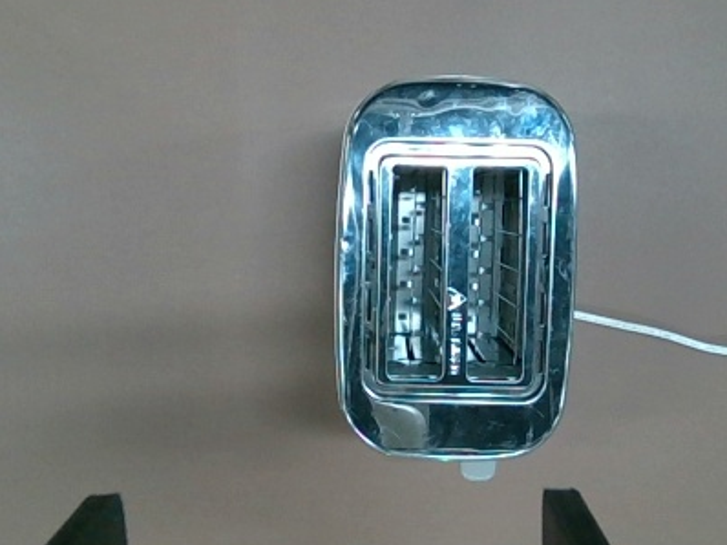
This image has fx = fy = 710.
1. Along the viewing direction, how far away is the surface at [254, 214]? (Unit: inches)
25.0 in.
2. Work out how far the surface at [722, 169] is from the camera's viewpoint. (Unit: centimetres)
61.9 cm.
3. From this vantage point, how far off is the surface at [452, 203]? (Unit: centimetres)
45.2 cm.
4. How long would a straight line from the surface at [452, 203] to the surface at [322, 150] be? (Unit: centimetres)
21.0 cm.
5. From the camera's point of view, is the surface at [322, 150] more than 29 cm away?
Yes.
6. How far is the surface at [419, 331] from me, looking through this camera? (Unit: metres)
0.555 m.
